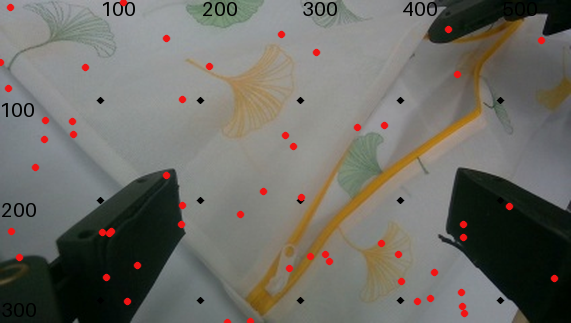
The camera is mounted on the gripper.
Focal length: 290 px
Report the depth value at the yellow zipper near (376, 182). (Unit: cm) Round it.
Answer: 21cm.
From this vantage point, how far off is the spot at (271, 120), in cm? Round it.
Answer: 19cm.
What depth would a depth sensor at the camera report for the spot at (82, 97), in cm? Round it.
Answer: 16cm.
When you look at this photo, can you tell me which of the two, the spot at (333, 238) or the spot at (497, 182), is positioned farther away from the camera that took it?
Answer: The spot at (333, 238).
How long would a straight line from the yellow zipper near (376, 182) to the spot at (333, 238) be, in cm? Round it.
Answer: 5cm.
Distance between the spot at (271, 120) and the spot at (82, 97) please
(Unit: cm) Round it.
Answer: 11cm.
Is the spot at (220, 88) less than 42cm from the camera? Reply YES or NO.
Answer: YES.
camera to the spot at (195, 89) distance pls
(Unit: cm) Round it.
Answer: 18cm.
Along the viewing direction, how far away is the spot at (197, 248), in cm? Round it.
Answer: 16cm.
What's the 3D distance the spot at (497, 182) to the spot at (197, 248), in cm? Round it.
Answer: 14cm.
